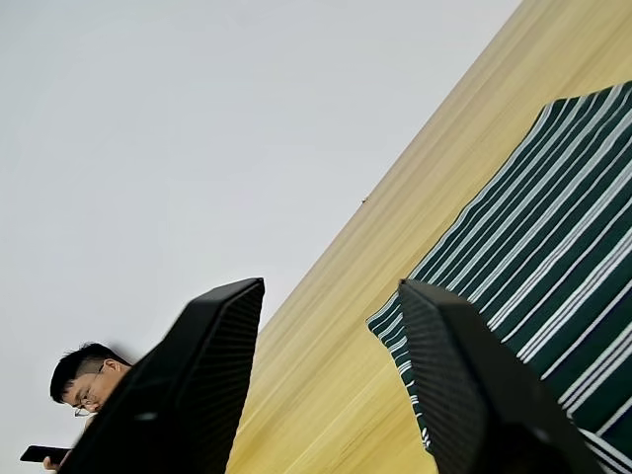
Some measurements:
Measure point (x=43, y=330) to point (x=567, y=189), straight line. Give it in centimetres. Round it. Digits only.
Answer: 128
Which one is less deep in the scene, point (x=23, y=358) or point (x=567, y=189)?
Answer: point (x=567, y=189)
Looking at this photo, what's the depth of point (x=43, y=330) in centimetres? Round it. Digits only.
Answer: 92
